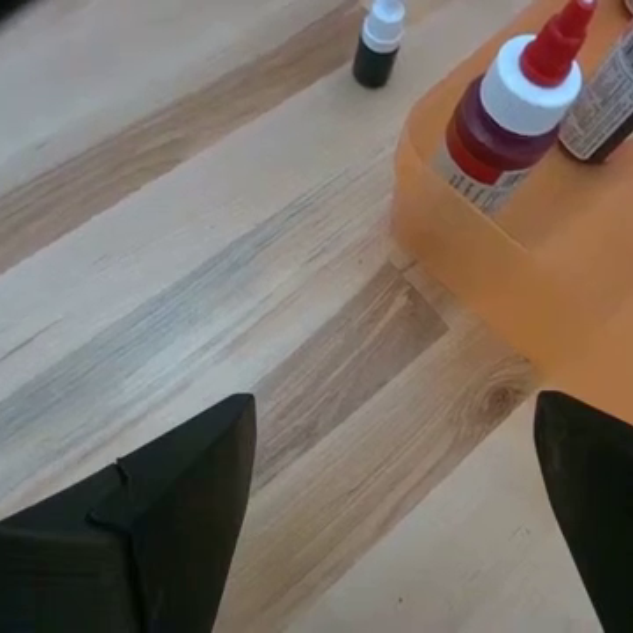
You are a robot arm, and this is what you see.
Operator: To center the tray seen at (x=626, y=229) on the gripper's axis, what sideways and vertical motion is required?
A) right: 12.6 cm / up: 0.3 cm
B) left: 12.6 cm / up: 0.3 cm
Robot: A) right: 12.6 cm / up: 0.3 cm
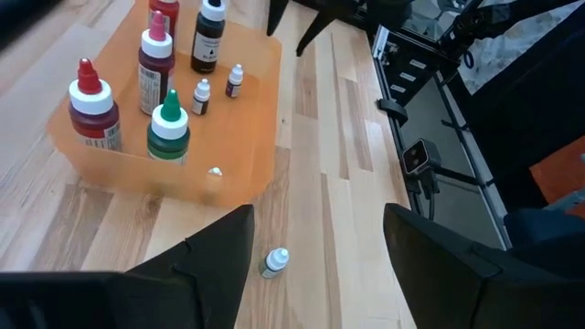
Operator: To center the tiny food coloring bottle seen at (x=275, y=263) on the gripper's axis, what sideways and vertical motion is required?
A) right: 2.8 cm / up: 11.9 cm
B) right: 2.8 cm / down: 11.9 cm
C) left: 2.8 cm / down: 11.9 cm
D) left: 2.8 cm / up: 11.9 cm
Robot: C) left: 2.8 cm / down: 11.9 cm
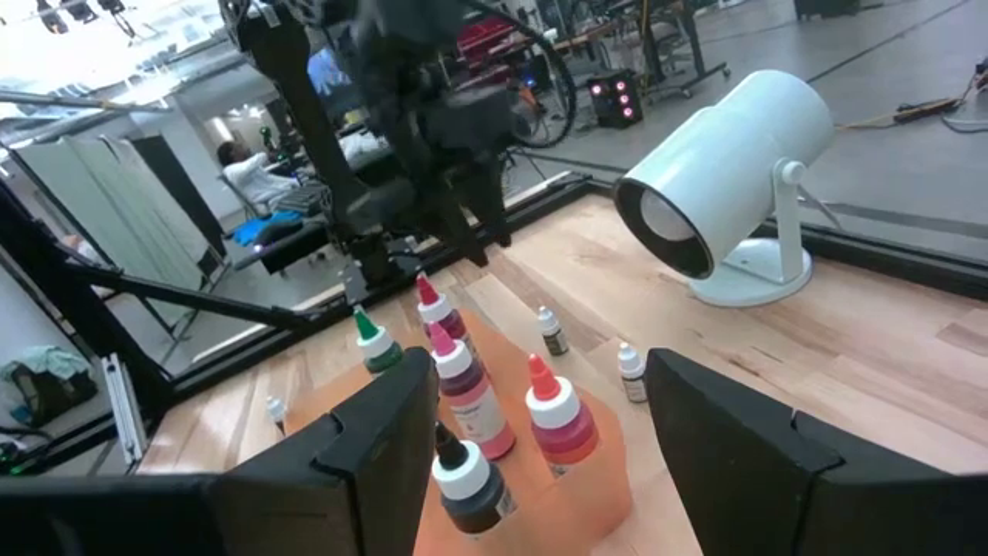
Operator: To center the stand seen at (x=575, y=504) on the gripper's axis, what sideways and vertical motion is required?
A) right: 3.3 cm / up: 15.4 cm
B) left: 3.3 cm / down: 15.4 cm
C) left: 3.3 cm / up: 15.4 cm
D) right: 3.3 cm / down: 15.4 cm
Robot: D) right: 3.3 cm / down: 15.4 cm
